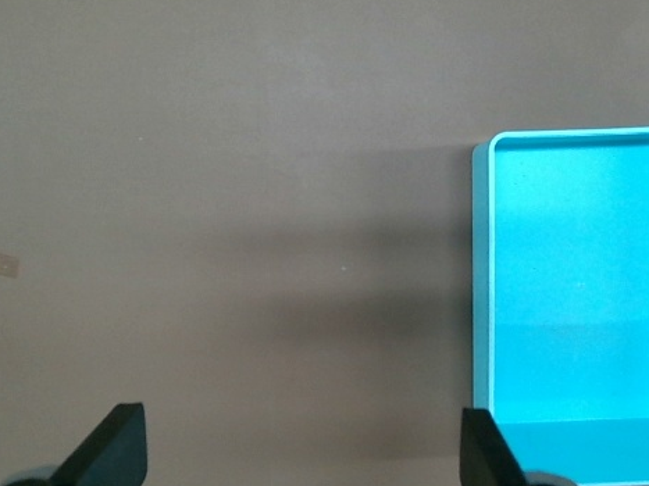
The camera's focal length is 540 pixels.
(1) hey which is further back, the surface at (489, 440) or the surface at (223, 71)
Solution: surface at (223, 71)
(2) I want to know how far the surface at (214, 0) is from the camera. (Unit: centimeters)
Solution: 51
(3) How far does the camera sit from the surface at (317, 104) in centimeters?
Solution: 53
